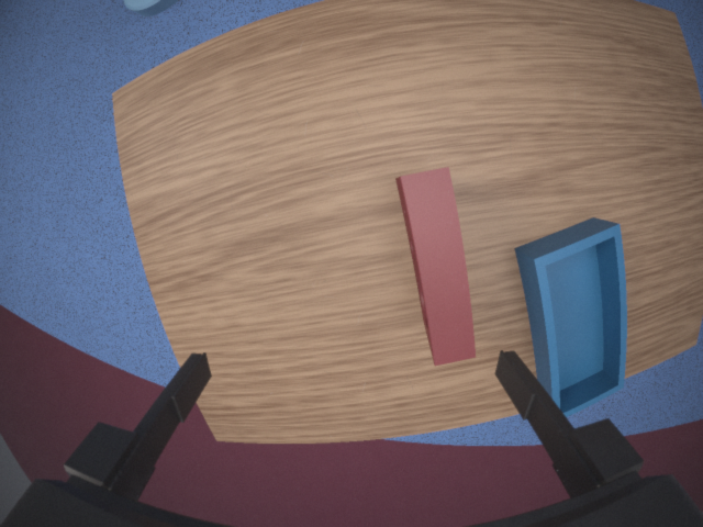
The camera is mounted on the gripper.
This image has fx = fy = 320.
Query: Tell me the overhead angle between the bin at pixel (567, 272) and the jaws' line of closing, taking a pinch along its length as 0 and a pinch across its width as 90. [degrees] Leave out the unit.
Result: 69
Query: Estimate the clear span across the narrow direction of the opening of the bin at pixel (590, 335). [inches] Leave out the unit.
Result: 3
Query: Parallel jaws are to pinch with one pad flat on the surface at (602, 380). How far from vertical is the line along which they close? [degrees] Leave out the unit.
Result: 90
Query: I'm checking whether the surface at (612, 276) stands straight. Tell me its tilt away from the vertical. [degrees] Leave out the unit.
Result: 0
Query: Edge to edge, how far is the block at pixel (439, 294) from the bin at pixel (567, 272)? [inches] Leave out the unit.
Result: 2
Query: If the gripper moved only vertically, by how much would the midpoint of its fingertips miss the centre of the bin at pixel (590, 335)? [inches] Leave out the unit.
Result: 8
